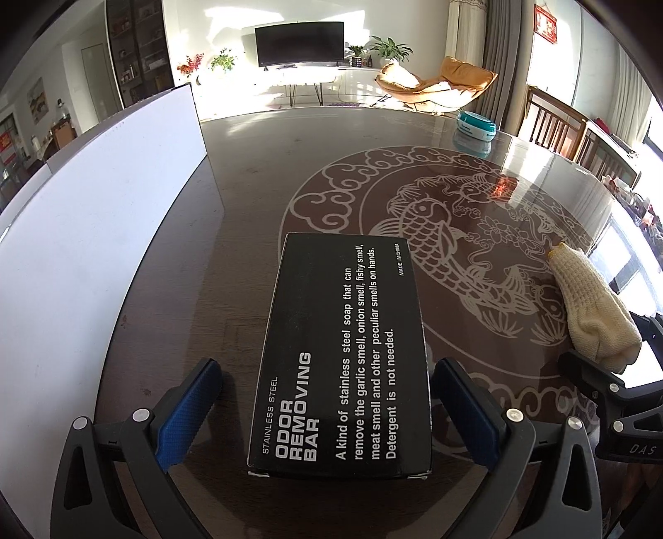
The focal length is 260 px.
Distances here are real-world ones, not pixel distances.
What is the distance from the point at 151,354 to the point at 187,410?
0.225 ft

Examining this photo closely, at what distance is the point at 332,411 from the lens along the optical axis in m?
0.075

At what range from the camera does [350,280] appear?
11.0cm

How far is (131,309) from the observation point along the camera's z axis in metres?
0.135

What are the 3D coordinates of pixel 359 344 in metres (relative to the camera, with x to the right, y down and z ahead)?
(0.013, 0.021, 0.091)

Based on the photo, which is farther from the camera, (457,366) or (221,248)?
(221,248)

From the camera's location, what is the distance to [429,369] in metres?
0.113

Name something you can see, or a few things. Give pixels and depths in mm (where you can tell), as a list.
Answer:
- glove (589, 307)
- black box (344, 353): 89 mm
- large white container (104, 232)

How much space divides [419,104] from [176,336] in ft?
6.075

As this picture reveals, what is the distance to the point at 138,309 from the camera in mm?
135

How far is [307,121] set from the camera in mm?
319

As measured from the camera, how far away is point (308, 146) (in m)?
0.259

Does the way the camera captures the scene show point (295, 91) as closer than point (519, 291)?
No

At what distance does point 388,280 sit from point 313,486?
0.096m

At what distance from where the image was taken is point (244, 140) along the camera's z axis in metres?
0.285

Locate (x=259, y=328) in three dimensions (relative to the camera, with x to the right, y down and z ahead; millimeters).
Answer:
(-34, 21, 128)

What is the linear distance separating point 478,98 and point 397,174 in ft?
8.765
